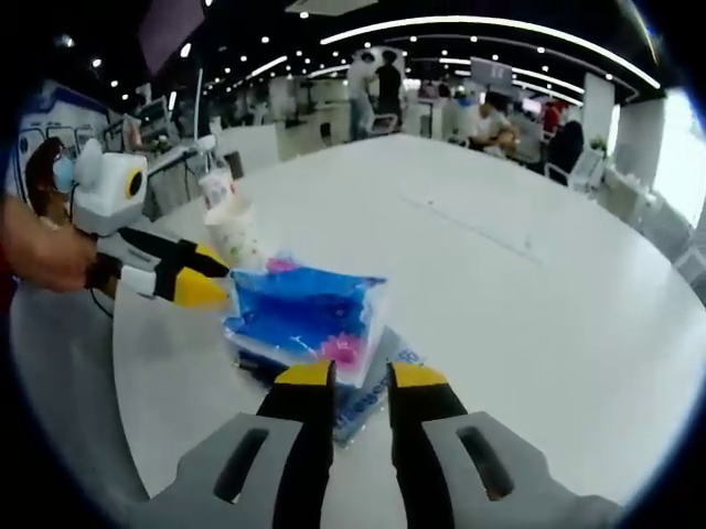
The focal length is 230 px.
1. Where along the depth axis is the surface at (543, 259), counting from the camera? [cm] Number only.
28.7
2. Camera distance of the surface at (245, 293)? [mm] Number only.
193
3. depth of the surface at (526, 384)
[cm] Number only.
15.6
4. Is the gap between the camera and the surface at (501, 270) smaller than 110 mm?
no
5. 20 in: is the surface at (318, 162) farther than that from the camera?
yes
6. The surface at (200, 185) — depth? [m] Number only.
0.308
